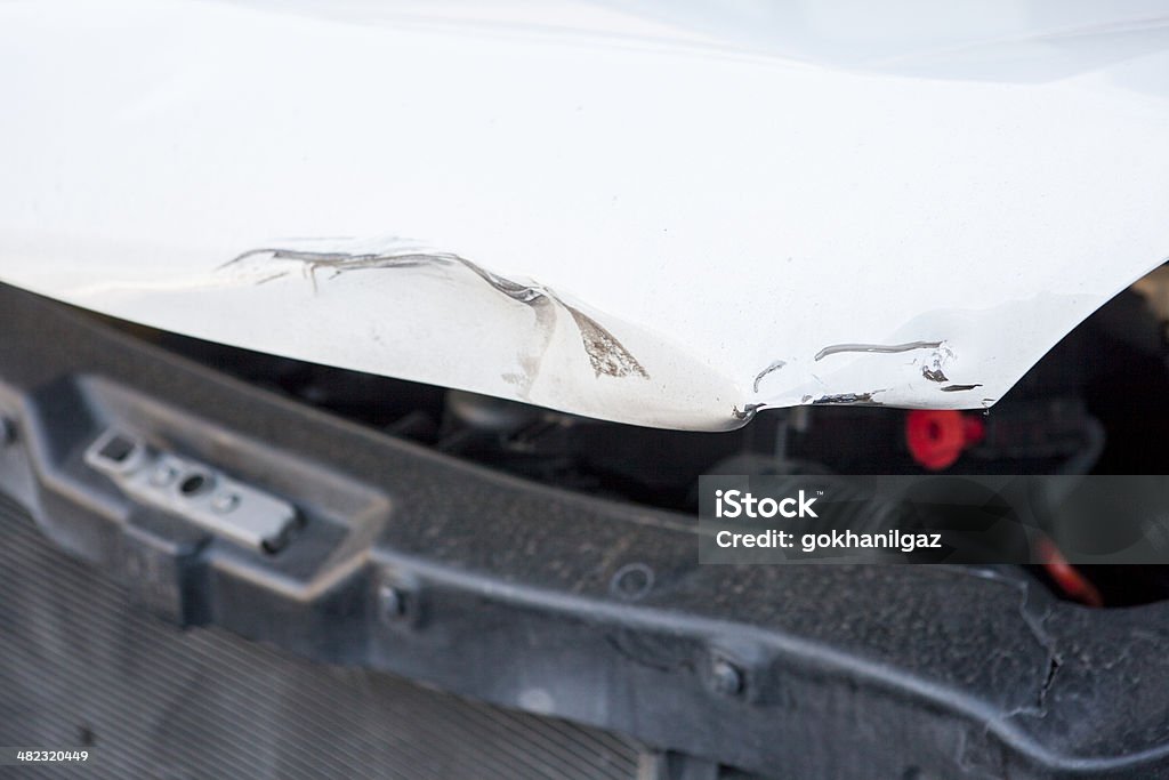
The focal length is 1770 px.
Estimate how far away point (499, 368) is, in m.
0.819
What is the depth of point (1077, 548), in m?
1.032
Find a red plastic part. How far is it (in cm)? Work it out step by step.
Position in the image: (940, 436)
Endpoints: (905, 442), (985, 429)
Size in pixels = √((985 − 905)² + (442 − 429)²) = 81 px
True size ≈ 5.0 cm
Distance from the camera = focal length × true size ÷ size in pixels = 1770 × 5.0 ÷ 81 = 109.3 cm
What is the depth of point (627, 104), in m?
0.781
